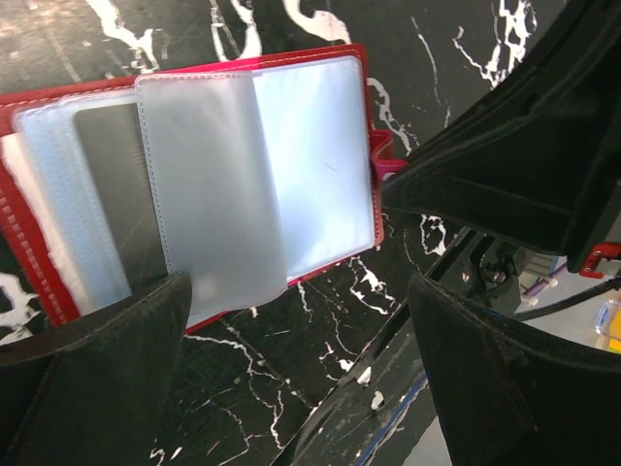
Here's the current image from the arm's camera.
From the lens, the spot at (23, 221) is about 123 mm away.
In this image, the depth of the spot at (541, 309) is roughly 293 mm.
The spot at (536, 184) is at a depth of 143 mm.
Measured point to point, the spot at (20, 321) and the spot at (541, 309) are 328 mm apart.
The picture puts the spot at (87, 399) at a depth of 78 mm.
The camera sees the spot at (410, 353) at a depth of 289 mm.
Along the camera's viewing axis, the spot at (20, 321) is 130 mm out.
